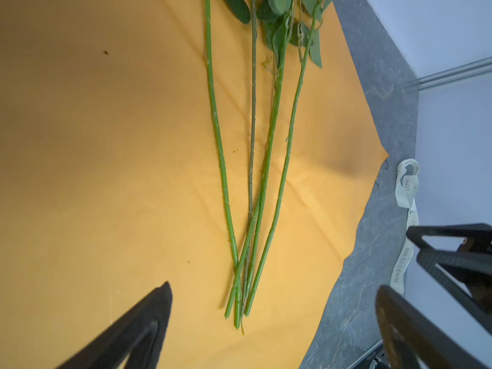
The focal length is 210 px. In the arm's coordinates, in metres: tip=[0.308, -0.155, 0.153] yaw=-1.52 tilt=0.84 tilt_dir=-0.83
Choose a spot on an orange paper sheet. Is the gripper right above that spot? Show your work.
Orange paper sheet: at (97, 218)
Spot straight below the gripper: (171, 242)
Offset right in the picture ~ -0.055 m
Offset up in the picture ~ 0.027 m
Picture right, in the arm's axes = (cos(yaw), sin(yaw)) = (cos(-1.52), sin(-1.52)) = (0.051, -0.999)
Picture up, in the arm's axes = (-sin(yaw), cos(yaw)) = (0.999, 0.051)
Move = offset right * picture right + offset up * picture up = -0.055 * (0.051, -0.999) + 0.027 * (0.999, 0.051) = (0.024, 0.056) m
Goal = tip + move = (0.308, -0.155) + (0.024, 0.056) = (0.332, -0.099) m
Length of the move = sqrt(0.024**2 + 0.056**2) = 0.061 m
Lined up (within 0.02 m)? 0.061 >= 0.02, so no
